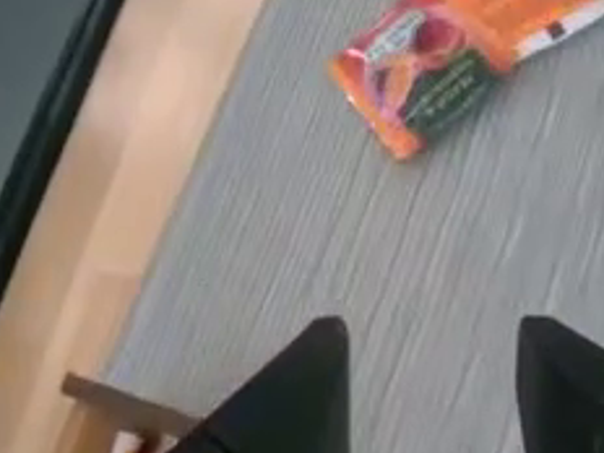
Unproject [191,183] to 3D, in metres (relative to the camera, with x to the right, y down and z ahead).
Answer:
(-0.053, -0.021, 0.409)

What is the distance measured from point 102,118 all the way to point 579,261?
0.896 feet

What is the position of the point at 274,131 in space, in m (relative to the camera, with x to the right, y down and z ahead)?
(-0.012, -0.045, 0.397)

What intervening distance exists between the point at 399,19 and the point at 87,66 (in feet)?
0.642

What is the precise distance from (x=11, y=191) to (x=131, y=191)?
84 mm

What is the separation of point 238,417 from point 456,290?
0.253m

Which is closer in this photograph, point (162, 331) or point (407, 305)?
point (407, 305)

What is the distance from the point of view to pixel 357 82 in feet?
1.260

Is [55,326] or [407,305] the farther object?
[55,326]

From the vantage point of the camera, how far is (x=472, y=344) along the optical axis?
0.307m

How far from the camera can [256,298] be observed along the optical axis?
36.2 cm

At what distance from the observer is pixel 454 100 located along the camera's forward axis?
353 millimetres

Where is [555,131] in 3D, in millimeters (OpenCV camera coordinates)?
(101, -38, 328)

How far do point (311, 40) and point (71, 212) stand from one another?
0.153m

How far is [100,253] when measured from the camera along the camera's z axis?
418mm

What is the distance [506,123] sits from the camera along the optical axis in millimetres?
340

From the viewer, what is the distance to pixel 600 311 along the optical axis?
290 millimetres

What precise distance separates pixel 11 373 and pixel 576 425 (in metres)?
0.374

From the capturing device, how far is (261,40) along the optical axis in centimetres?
42.9

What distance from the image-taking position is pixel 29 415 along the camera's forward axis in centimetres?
39.6
